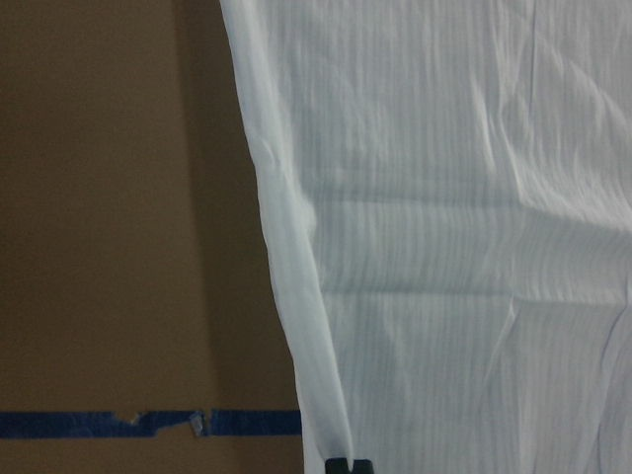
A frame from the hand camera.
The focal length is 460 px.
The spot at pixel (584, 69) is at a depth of 9.5 inches.
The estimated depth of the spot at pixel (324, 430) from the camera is 6.3 inches.
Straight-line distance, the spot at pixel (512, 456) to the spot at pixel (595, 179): 5.7 inches.
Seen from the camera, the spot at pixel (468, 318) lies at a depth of 8.5 inches.
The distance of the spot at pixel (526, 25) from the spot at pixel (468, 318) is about 6.0 inches.
